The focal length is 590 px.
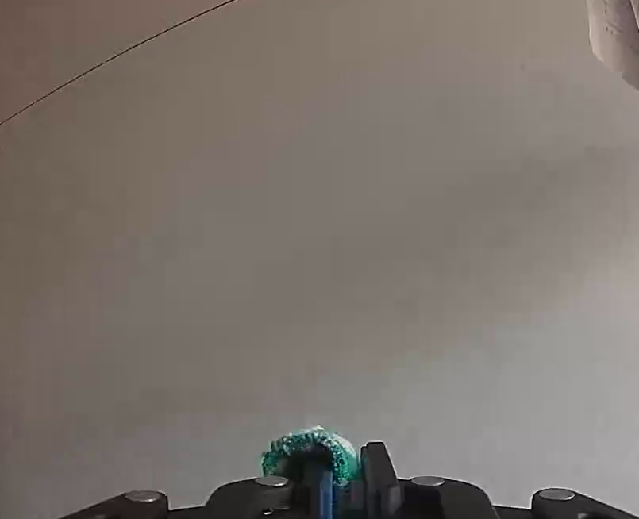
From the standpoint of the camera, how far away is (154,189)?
1.073 meters

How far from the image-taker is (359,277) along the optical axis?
882mm

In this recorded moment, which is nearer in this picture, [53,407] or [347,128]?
[347,128]

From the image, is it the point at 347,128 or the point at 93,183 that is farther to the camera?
the point at 93,183

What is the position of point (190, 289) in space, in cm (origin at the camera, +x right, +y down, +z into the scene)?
(-22.5, 5.0, 101.8)

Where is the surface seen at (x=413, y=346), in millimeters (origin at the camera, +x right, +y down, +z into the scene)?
(136, 124, 838)

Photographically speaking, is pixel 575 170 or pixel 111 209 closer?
pixel 575 170

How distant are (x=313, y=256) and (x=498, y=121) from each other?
1.138 feet

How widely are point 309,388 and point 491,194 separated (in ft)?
1.321

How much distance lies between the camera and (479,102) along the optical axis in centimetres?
82.3

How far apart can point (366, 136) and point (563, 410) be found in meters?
0.496

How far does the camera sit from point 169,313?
1035mm

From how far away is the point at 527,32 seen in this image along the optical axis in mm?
799

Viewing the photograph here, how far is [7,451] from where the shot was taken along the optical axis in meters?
1.237

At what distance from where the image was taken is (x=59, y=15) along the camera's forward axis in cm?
127.1

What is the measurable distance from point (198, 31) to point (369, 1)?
34.7 centimetres

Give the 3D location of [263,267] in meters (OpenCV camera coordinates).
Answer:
(-0.090, 0.012, 0.954)

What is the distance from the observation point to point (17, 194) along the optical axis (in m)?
1.273

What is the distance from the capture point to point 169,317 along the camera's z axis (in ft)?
3.393

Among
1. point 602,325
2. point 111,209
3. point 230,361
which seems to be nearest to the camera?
point 602,325

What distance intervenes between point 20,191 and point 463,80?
3.344ft

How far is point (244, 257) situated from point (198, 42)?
0.435m

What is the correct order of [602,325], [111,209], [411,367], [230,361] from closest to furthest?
1. [602,325]
2. [411,367]
3. [230,361]
4. [111,209]
